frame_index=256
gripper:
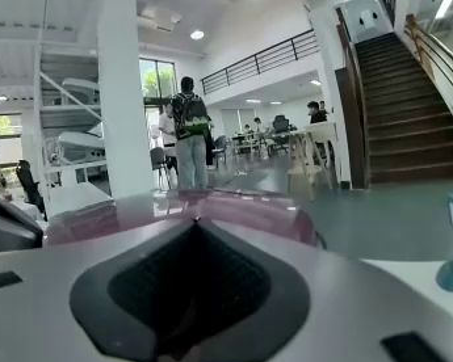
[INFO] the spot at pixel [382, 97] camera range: 2.65 meters.
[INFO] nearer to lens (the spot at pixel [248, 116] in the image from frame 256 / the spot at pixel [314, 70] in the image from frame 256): The spot at pixel [314, 70] in the image from frame 256.
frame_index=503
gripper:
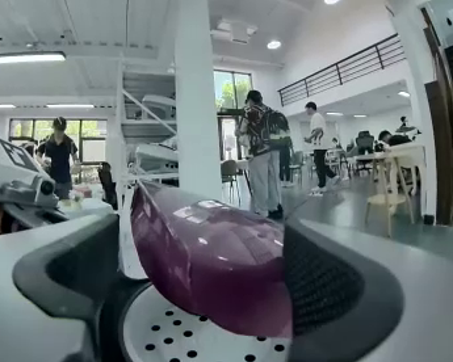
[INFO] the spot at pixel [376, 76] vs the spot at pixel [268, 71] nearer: The spot at pixel [376, 76].
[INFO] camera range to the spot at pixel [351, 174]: 5.14 meters.
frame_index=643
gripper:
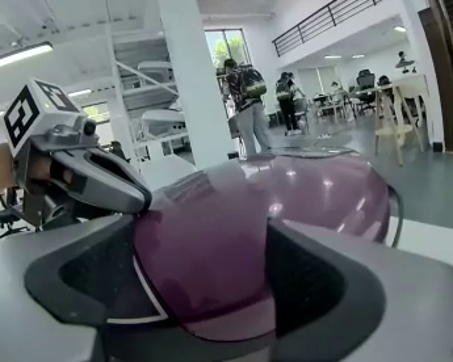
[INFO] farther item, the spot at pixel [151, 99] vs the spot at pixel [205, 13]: The spot at pixel [205, 13].
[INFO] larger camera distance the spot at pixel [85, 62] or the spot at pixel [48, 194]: The spot at pixel [85, 62].
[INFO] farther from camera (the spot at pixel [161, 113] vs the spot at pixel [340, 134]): The spot at pixel [340, 134].
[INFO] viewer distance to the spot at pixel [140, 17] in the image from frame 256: 4.64 meters.
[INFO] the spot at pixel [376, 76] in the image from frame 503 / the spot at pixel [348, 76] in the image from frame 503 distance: 0.94 meters.
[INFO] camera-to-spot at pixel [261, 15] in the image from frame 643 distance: 5.89 meters.
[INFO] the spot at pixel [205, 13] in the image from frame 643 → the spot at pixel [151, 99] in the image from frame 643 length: 6.15 meters.
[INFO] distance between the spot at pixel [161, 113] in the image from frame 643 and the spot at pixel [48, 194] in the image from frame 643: 1.42 meters.
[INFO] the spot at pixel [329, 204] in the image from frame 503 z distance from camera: 3.06 meters.
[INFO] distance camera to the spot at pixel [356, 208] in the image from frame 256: 1.72 meters.
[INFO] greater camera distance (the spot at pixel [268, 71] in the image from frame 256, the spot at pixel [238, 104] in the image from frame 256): The spot at pixel [238, 104] in the image from frame 256.
